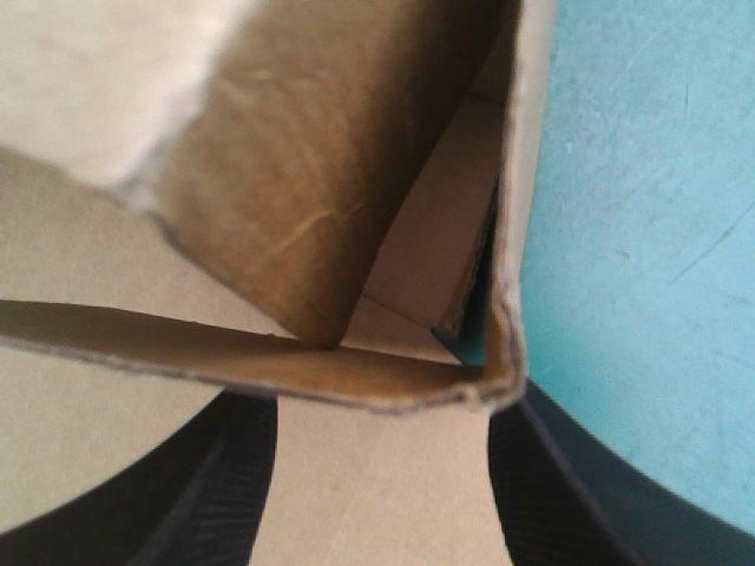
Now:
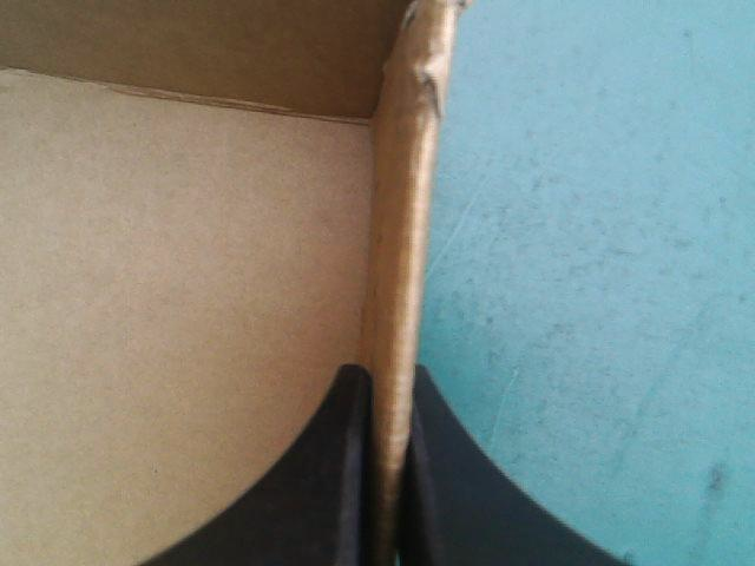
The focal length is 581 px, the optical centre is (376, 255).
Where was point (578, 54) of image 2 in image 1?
out of view
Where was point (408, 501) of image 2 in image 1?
on the gripper
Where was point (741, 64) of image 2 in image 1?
out of view
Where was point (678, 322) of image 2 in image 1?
out of view
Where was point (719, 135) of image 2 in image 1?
out of view
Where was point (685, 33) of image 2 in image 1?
out of view
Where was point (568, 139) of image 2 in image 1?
out of view
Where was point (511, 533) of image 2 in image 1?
on the gripper
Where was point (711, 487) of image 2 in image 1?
out of view
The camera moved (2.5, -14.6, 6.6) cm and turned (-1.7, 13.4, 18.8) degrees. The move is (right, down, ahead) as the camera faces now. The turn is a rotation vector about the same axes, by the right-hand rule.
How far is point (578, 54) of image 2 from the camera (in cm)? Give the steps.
Same point in image 1: out of view, so can't triangulate
Estimated depth ≈ 18.2 cm
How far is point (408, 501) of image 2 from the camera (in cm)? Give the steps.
Same point in image 1: it moves with the camera, so can't triangulate
Estimated depth ≈ 8.5 cm
